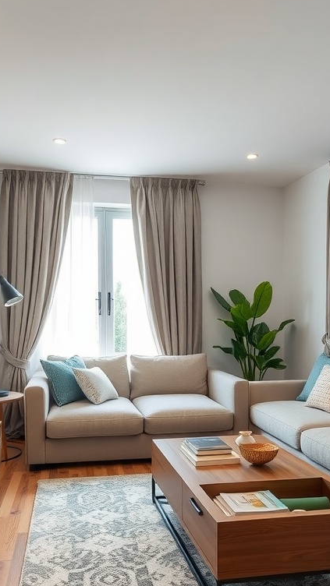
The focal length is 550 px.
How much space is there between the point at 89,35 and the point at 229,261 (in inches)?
125

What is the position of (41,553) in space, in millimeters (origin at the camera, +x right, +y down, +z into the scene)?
(-584, 1234, 2552)

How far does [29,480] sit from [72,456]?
1.24 feet

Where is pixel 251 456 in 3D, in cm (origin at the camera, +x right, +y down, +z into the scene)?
(42, 79, 262)

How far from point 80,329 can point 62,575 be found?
3095 mm

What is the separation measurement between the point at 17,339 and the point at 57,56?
274cm

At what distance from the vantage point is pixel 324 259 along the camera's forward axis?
16.0 ft

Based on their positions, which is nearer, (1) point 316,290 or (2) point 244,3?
(2) point 244,3

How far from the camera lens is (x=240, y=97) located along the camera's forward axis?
3.47m

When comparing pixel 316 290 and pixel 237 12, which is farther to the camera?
pixel 316 290

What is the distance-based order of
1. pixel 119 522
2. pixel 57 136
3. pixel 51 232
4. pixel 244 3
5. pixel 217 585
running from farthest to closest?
1. pixel 51 232
2. pixel 57 136
3. pixel 119 522
4. pixel 244 3
5. pixel 217 585

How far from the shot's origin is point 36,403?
156 inches

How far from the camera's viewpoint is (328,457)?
296 cm

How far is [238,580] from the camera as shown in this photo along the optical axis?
1.94 metres

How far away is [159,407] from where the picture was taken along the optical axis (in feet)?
13.9

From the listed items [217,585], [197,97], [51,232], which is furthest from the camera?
[51,232]

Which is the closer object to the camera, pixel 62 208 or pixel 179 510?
pixel 179 510

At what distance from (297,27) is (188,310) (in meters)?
3.06

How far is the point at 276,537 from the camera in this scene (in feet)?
6.45

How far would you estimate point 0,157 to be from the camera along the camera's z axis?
15.6 feet

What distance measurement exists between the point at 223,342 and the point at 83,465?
2.02 m

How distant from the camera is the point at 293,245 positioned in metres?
5.52

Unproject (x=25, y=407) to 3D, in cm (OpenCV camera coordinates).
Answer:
(-101, 83, 396)
